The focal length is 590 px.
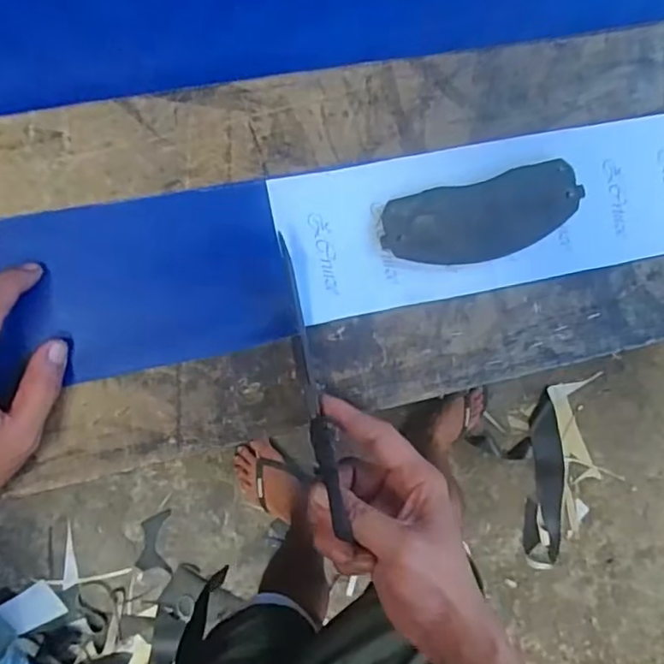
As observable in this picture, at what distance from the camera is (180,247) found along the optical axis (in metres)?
0.400

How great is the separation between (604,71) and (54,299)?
0.423 meters

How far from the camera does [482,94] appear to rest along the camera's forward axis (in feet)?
1.407

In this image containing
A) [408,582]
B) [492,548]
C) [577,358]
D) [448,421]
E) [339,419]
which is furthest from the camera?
[492,548]

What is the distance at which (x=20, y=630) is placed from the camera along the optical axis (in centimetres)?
124.2

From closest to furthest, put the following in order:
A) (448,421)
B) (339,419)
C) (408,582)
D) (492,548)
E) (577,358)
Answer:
(408,582) → (339,419) → (577,358) → (448,421) → (492,548)

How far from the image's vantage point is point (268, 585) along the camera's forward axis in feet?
3.138

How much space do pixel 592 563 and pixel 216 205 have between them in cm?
137.6

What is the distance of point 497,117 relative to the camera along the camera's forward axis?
1.412 ft

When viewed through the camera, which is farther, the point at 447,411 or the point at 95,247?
the point at 447,411

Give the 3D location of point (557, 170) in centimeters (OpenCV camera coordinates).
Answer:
(16.1, -11.5, 42.4)

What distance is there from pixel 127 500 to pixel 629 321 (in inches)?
43.62

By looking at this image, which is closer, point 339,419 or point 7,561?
point 339,419

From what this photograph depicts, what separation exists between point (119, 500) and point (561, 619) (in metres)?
1.062

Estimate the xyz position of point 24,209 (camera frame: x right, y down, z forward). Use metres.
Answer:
(-0.197, -0.079, 0.380)

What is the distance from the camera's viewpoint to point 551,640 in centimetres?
141.0

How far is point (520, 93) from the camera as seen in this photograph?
43.3 centimetres

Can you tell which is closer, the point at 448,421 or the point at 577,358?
the point at 577,358

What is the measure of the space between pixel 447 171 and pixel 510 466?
1093mm

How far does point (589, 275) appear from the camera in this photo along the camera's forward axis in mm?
442

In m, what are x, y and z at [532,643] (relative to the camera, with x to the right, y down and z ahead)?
(0.472, 0.732, 1.397)

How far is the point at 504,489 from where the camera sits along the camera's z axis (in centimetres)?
137.0
